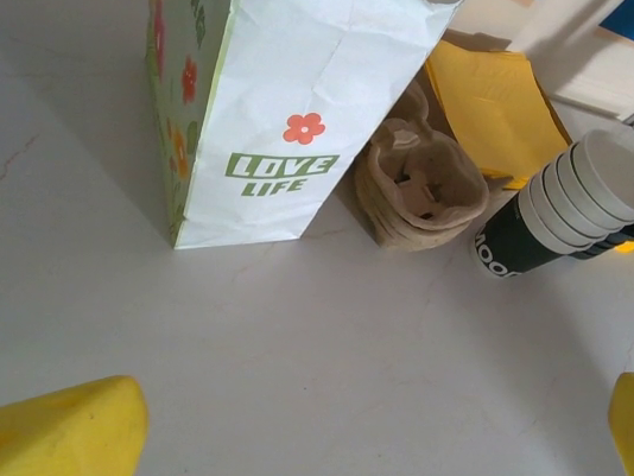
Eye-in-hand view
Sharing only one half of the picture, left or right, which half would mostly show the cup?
right
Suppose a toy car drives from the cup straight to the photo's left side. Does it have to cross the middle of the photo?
yes
